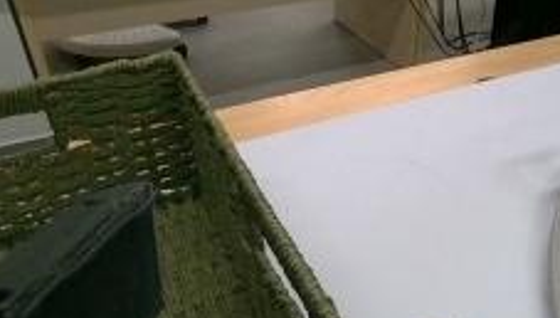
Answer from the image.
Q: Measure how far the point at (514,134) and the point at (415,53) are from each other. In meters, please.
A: The distance is about 1.380 m.
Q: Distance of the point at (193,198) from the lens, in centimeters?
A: It's 40.7 cm away.
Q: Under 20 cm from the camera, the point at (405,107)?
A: No.
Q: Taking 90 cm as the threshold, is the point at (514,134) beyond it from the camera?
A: No.
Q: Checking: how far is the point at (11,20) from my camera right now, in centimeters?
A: Around 129.5 cm.
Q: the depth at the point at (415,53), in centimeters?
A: 179.8 cm, roughly.
